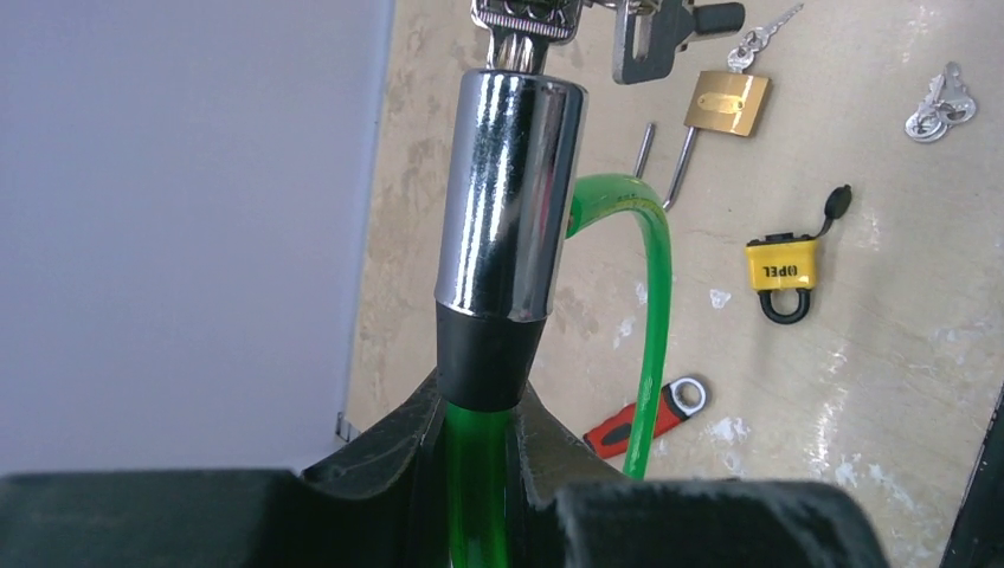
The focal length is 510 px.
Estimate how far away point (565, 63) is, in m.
0.52
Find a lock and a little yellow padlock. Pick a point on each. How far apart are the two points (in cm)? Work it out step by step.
Lock: pixel (729, 94), depth ≈ 39.9 cm
Little yellow padlock: pixel (779, 255), depth ≈ 36.5 cm
Offset across the image ≈ 13.1 cm
Depth offset = 39.9 - 36.5 = 3.4 cm
Distance = √(offset across the image² + depth offset²) = √(13.1² + 3.4²) = 13.5 cm
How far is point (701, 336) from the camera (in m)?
0.43
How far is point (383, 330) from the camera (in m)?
0.74
